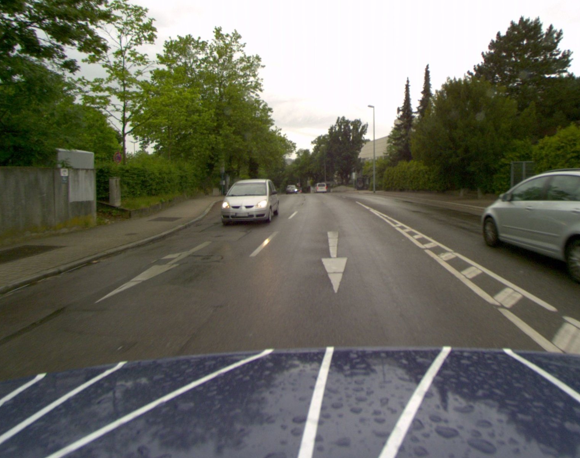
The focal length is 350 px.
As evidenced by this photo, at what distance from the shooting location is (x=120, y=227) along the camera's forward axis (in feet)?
40.4

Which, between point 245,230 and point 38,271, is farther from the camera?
point 245,230

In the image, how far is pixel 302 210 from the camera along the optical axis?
56.0 feet

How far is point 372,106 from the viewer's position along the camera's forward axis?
37727mm

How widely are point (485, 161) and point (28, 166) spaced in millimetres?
19619

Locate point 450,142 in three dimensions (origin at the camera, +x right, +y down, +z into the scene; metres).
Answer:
(9.74, -5.16, 19.29)

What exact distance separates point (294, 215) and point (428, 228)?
6156 millimetres

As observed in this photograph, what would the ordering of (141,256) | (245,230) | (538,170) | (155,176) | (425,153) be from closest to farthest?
(141,256) → (245,230) → (538,170) → (155,176) → (425,153)

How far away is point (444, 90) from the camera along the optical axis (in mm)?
18642

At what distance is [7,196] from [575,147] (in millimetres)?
18037

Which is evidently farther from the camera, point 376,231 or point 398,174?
point 398,174

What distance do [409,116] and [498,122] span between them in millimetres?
22415

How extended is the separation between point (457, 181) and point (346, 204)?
960 cm

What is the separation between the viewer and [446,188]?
25.4 m

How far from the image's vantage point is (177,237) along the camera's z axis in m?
11.1

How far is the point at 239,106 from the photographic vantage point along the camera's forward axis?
98.7ft

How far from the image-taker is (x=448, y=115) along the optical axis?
736 inches

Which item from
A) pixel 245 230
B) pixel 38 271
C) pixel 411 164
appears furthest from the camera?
pixel 411 164

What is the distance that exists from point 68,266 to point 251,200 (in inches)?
228

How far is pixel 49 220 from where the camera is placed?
10038mm

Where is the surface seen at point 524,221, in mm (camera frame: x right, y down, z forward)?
(4076, -105, 5593)

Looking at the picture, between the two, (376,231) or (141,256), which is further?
(376,231)

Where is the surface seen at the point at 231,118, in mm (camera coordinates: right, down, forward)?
(-5550, -10852, 33434)
